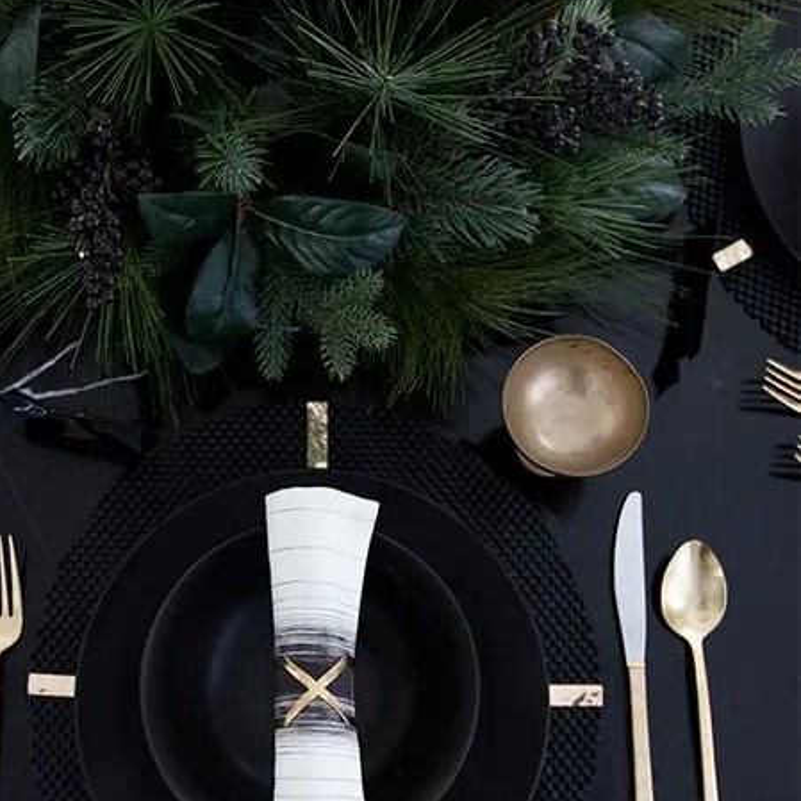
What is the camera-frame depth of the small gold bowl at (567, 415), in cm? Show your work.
Opposite edges: (502, 406), (650, 406)
Actual size across the view ≈ 7.2 cm
Size in pixels = 650 - 502 = 148 px
Focal length ≈ 1170 px
Distance = focal length × actual size / size in pixels = 1170 × 7.2 / 148 = 56.9 cm
